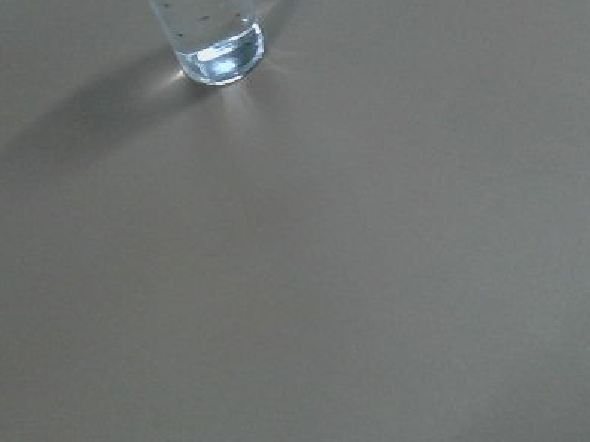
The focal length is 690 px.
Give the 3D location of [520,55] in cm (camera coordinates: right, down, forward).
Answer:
(14.1, -10.3, 42.7)

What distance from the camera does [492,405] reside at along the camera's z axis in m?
0.334

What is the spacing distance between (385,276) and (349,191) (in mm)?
59

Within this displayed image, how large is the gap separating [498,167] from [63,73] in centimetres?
31.4

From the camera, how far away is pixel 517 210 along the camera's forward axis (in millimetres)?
379

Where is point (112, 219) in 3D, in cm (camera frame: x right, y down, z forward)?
(-11.4, -0.1, 43.4)

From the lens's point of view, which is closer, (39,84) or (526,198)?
(526,198)

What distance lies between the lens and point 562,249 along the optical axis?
1.191 ft

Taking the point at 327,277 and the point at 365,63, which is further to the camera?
the point at 365,63

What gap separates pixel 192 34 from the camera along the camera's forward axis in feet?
1.410

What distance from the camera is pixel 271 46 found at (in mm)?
474

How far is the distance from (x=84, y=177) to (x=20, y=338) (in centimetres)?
11.0

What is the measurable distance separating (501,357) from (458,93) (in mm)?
169

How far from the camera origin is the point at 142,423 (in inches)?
14.46

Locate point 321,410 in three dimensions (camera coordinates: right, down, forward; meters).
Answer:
(0.013, 0.097, 0.350)

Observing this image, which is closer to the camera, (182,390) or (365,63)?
(182,390)

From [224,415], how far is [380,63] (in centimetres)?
24.1

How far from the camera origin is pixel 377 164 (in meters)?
0.412

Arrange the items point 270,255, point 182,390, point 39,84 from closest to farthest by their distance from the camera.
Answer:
point 182,390
point 270,255
point 39,84

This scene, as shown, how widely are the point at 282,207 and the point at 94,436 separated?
0.164m

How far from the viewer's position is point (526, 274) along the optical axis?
14.22 inches

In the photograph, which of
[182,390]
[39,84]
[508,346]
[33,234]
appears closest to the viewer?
[508,346]

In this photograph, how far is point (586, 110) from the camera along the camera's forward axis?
1.311 ft
